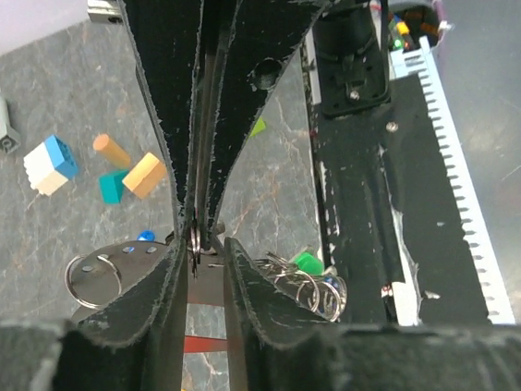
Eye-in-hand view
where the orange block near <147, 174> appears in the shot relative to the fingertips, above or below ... above
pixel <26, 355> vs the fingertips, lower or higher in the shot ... lower
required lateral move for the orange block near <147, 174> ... left
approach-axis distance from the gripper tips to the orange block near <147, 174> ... 24.4 centimetres
